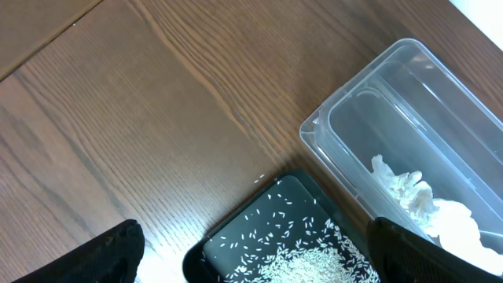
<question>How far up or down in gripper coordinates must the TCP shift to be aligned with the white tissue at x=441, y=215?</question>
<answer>Down: 0.136 metres</answer>
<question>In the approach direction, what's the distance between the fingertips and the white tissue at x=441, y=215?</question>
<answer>~0.159 metres</answer>
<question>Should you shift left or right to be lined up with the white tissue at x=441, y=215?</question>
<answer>Right</answer>
